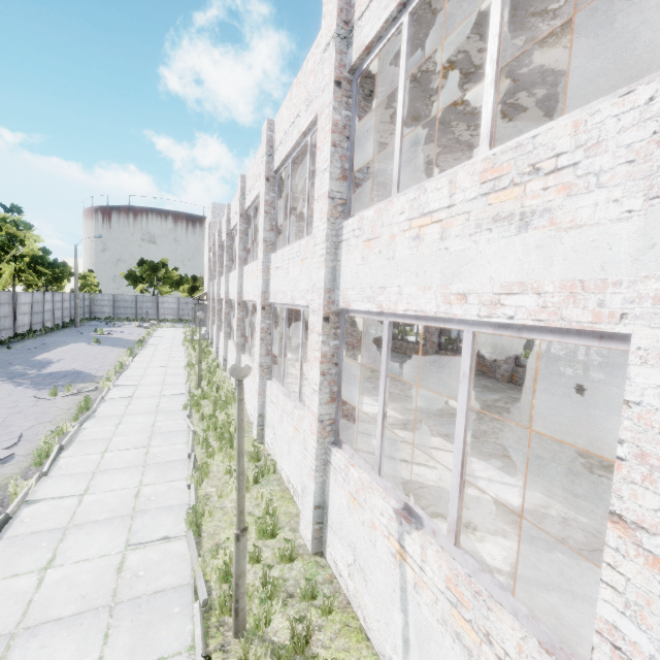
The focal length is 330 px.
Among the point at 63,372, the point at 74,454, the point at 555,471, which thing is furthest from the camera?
the point at 63,372

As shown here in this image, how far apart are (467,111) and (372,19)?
2.88 meters

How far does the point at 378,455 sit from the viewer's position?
421cm

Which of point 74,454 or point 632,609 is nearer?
point 632,609

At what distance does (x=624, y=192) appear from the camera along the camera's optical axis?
1.80 m

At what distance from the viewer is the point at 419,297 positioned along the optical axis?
3354 millimetres

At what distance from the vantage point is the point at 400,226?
3.65m

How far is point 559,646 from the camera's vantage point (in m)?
2.19

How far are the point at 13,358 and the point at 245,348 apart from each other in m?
16.0

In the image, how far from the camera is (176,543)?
5566mm

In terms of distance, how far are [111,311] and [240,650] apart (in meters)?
55.0

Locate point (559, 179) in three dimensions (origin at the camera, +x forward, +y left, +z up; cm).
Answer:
(211, -147, 96)

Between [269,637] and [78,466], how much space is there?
6.44 metres

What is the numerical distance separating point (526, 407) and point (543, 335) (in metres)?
9.56

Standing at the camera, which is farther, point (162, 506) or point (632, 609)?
point (162, 506)

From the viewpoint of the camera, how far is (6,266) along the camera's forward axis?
106ft

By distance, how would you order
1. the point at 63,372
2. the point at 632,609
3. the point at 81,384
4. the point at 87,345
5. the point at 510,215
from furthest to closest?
the point at 87,345, the point at 63,372, the point at 81,384, the point at 510,215, the point at 632,609

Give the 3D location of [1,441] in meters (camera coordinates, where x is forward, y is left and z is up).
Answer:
(8.81, 8.77, -2.99)

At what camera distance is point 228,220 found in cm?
1712

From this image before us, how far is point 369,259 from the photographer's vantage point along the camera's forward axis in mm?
4254

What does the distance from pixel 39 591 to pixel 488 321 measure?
22.1 ft

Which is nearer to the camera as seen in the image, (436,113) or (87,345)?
(436,113)

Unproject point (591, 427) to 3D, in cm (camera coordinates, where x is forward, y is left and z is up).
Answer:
(881, -698, -260)
